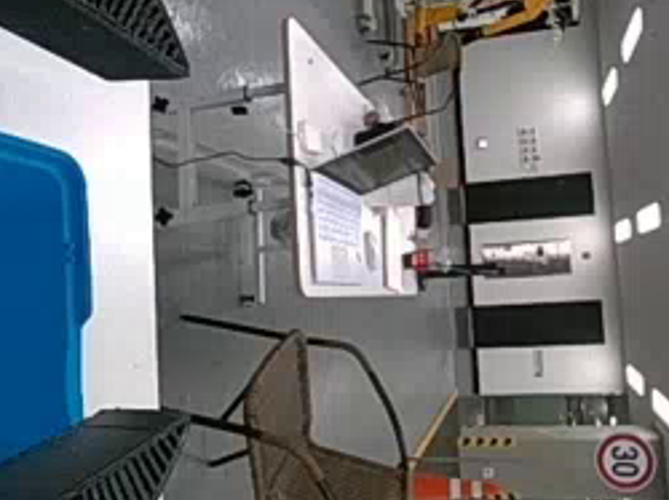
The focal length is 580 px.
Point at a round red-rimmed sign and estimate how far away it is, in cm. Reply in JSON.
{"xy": [624, 458], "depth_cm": 444.7}
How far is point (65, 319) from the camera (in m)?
0.405
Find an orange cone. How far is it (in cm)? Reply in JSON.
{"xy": [437, 490], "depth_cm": 453.9}
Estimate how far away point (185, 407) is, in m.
1.948
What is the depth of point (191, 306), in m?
2.021
